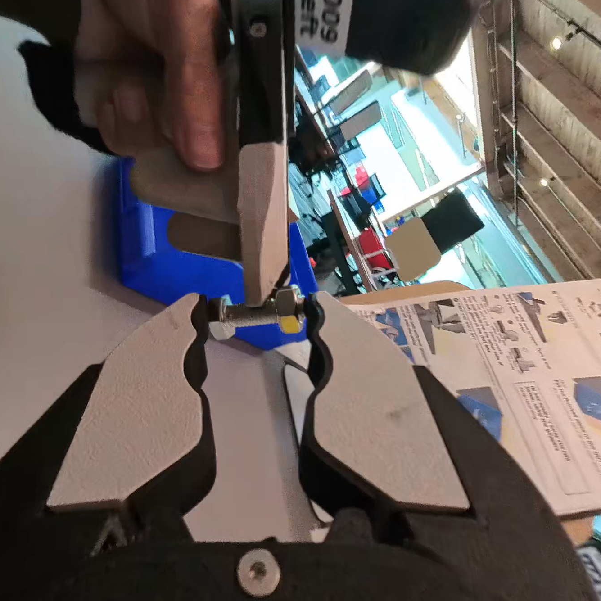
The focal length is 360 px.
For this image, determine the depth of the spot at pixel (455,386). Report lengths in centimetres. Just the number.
47.8

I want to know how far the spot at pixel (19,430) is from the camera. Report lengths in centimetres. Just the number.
19.2

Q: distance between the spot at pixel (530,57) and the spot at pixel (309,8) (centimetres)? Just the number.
655.6

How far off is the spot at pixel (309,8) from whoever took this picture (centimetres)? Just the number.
18.2

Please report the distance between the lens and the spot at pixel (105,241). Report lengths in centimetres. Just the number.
32.9

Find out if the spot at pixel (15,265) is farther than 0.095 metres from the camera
yep

